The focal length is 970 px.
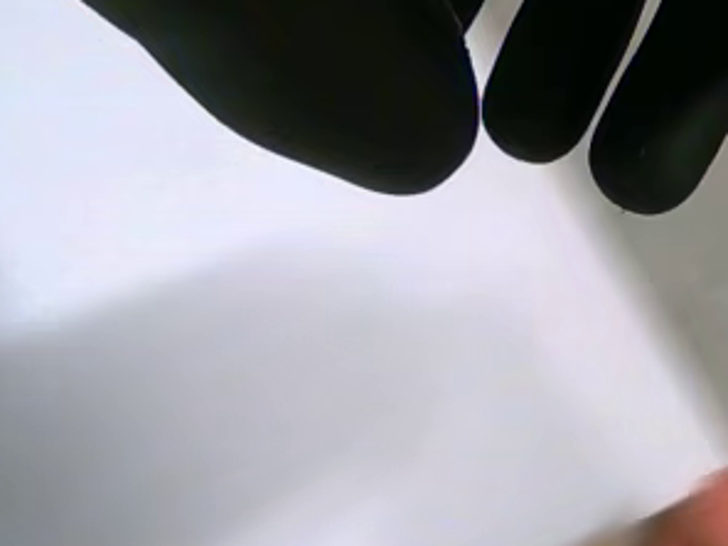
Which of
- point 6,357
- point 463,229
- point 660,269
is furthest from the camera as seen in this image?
point 660,269

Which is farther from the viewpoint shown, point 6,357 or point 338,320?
point 338,320

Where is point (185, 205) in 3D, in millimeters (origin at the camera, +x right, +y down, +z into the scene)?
(-71, -28, 410)

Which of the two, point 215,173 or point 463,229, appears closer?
point 215,173

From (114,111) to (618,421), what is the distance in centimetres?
34.5

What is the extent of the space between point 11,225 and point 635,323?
446 mm

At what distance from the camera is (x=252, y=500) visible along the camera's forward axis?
1.196 ft

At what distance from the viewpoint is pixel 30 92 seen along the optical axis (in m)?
0.382

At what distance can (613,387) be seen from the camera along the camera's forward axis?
59.6 centimetres

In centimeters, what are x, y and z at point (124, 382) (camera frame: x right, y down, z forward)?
(-8.0, 3.7, 35.1)

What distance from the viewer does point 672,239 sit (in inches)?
27.10

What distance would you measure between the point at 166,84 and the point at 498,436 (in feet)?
0.749

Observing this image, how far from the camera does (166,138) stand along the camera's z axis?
1.375ft

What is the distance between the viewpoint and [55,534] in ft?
1.018

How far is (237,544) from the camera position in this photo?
352mm

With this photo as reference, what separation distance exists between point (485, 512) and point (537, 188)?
0.890ft

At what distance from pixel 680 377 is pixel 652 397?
5.9 centimetres

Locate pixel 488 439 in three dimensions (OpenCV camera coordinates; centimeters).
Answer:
(6.2, 8.1, 47.7)

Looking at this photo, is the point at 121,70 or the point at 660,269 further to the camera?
the point at 660,269

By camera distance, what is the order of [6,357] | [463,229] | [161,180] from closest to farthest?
1. [6,357]
2. [161,180]
3. [463,229]

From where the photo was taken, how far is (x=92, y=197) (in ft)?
1.243

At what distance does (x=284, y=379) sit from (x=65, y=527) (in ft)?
0.363

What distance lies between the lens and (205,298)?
39.4cm
